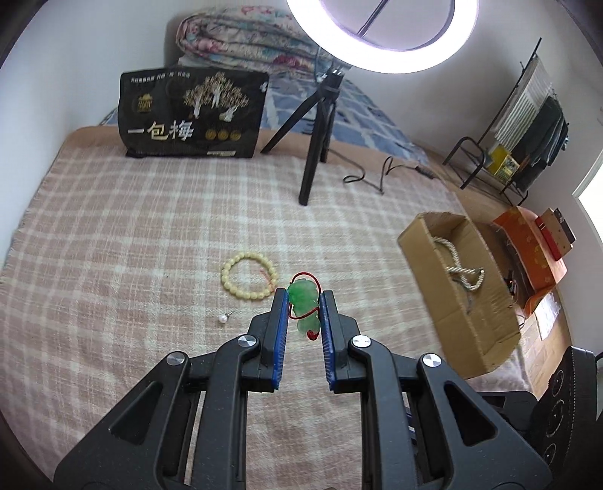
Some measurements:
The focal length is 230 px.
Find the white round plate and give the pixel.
I can't spot any white round plate.
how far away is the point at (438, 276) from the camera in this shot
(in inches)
I'd say 10.6 inches.
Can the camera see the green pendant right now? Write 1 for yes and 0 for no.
1
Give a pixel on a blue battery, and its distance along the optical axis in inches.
The camera can't see the blue battery from here.
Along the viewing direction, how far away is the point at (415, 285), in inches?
12.1 inches or so.
